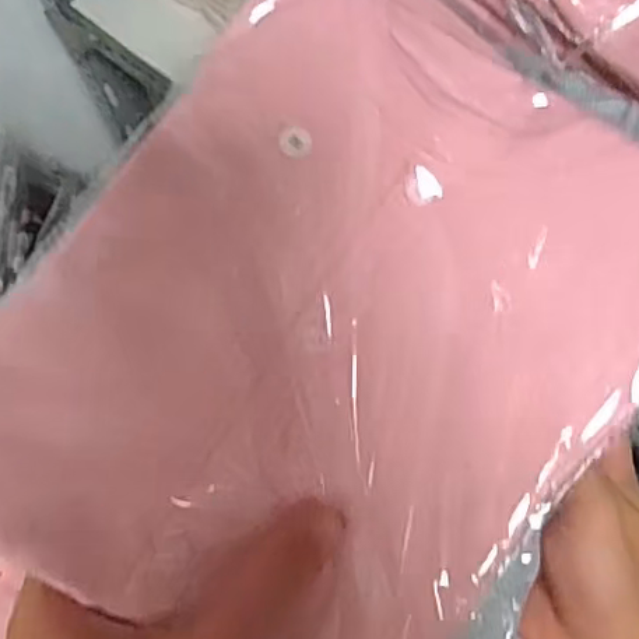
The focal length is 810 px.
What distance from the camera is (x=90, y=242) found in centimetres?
29.3

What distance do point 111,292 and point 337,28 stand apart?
133mm

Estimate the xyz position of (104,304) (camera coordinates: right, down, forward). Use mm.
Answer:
(-74, -5, 290)

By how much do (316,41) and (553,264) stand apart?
0.125 m

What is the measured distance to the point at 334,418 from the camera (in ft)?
0.991

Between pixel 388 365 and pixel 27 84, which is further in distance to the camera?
pixel 27 84

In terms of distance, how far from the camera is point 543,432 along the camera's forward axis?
0.287 meters

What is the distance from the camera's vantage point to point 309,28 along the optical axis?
31.5 cm

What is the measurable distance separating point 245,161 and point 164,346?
76 millimetres

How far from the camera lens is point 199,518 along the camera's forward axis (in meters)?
0.287

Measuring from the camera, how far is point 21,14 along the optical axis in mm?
782

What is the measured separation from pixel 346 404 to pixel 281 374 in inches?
1.04

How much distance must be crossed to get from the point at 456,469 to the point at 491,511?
0.75 inches

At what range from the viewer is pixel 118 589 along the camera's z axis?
0.893 feet

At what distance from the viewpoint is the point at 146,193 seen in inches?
11.83

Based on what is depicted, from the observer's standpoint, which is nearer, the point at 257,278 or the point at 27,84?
the point at 257,278

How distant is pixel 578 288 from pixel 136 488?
0.173m

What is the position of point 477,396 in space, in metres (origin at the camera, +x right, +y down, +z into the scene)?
(0.059, 0.028, 0.293)

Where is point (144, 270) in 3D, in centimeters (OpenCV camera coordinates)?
(-6.1, -1.7, 29.6)

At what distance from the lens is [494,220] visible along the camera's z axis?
0.303 metres
